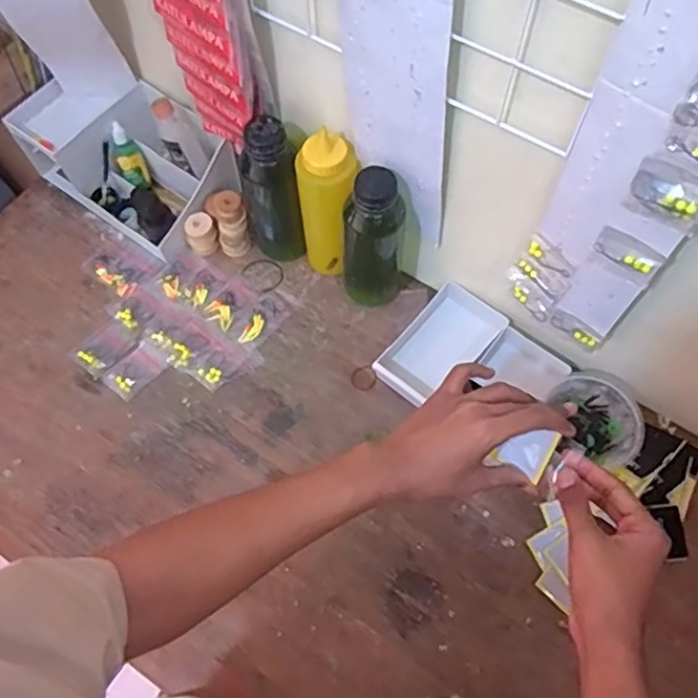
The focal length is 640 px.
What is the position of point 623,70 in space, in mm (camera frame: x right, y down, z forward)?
(164, -166, 381)

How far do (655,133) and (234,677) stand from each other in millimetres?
563

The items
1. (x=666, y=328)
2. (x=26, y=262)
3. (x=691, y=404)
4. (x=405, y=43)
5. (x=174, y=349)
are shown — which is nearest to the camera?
(x=405, y=43)

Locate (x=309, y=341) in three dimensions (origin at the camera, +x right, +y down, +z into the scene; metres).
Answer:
(-0.045, -0.009, 0.730)

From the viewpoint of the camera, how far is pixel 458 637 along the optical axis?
60.7cm

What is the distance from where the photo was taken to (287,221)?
2.327 ft

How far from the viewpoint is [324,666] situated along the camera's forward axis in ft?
1.97

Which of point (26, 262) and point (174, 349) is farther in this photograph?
point (26, 262)

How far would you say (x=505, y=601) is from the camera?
24.31 inches

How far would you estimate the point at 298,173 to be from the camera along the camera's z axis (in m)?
0.63

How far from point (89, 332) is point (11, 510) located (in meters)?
0.20

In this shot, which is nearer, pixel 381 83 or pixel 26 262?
pixel 381 83

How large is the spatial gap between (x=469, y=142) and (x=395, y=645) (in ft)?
1.51

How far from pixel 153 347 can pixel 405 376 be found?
287 millimetres

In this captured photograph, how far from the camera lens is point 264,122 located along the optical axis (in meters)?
0.61

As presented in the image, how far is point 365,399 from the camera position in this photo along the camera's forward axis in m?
0.70

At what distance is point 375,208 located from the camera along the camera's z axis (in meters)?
0.60

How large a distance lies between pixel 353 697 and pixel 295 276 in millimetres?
442

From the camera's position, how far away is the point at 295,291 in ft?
2.47

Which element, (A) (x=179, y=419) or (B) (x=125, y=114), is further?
(B) (x=125, y=114)

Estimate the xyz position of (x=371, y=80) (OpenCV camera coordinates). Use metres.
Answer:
(0.018, -0.218, 0.520)

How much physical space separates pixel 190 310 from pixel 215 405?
0.12 metres

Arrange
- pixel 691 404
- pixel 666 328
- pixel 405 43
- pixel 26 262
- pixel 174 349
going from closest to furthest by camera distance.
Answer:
1. pixel 405 43
2. pixel 666 328
3. pixel 691 404
4. pixel 174 349
5. pixel 26 262
